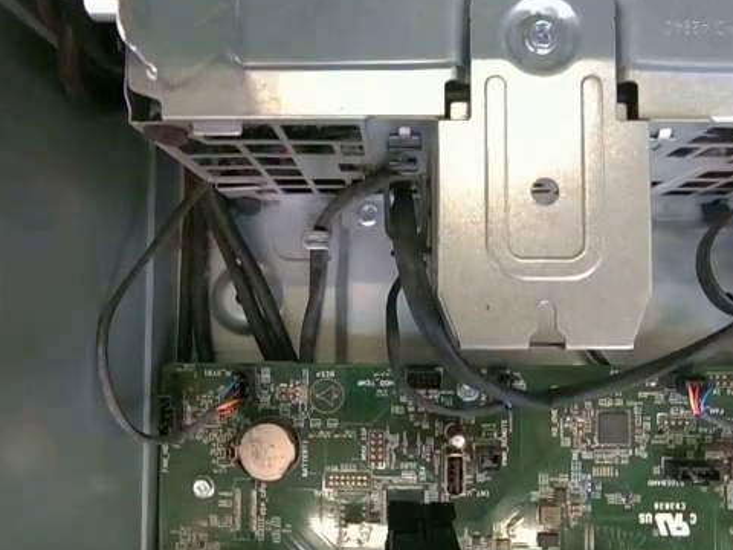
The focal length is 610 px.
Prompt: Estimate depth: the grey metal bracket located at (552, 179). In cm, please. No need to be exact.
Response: 14 cm

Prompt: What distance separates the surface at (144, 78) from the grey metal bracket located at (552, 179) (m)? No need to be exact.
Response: 0.10 m

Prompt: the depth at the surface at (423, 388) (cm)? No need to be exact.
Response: 21 cm

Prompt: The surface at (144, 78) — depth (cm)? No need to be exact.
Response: 14 cm

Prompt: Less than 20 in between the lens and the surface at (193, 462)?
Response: yes

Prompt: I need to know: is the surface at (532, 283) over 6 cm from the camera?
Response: yes

